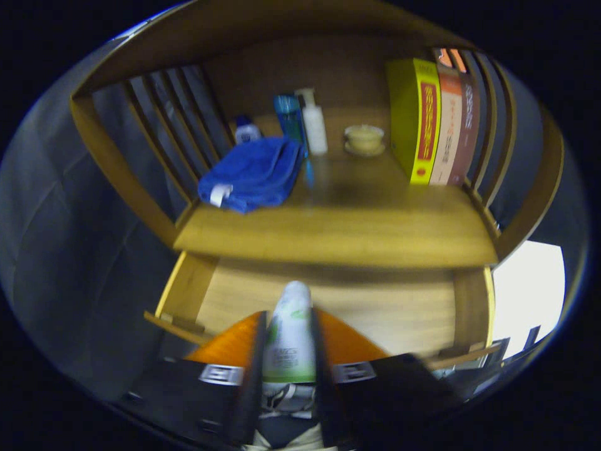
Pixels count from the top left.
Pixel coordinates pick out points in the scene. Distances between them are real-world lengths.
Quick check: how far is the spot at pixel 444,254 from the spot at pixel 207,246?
371mm
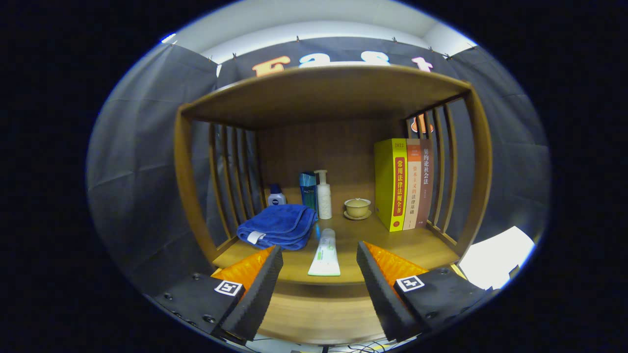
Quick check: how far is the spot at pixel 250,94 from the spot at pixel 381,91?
278mm
